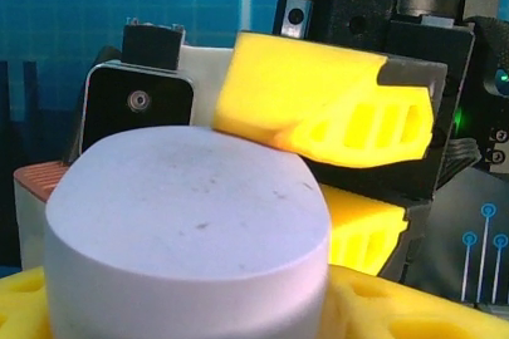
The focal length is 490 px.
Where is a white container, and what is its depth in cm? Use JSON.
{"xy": [189, 231], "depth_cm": 6.3}
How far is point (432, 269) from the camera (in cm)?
62.2
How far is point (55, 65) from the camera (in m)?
0.66
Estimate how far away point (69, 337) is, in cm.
6.2
